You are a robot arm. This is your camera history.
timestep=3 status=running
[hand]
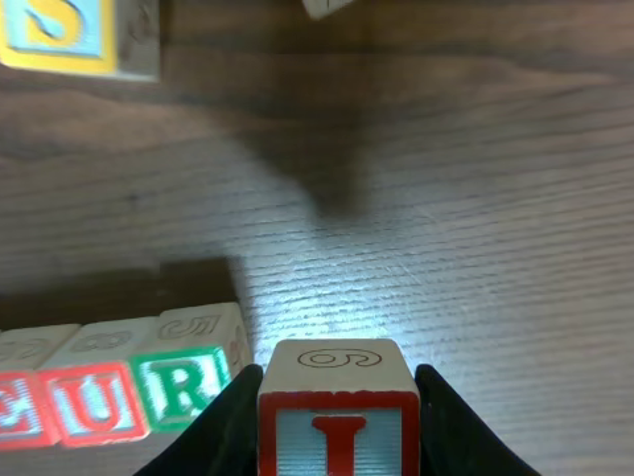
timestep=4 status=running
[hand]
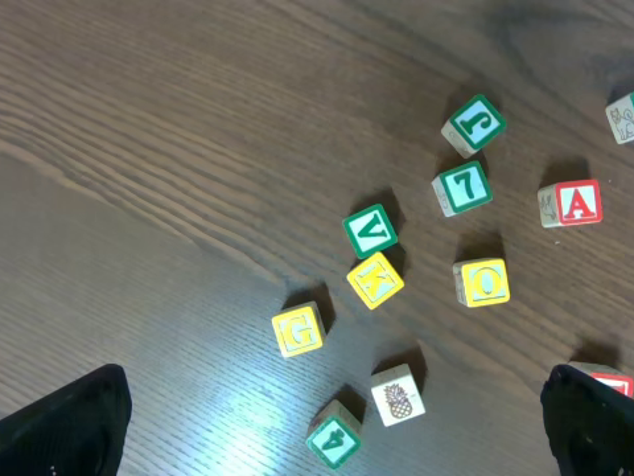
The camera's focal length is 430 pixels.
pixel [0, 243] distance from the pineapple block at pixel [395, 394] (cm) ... 33.8
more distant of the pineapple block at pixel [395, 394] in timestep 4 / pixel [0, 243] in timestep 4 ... pixel [0, 243] in timestep 4
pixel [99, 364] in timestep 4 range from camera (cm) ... 34.8
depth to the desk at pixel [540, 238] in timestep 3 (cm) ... 15.0
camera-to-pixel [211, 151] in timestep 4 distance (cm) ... 34.4
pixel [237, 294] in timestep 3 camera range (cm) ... 15.9
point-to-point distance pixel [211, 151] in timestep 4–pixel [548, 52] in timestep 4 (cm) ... 27.2
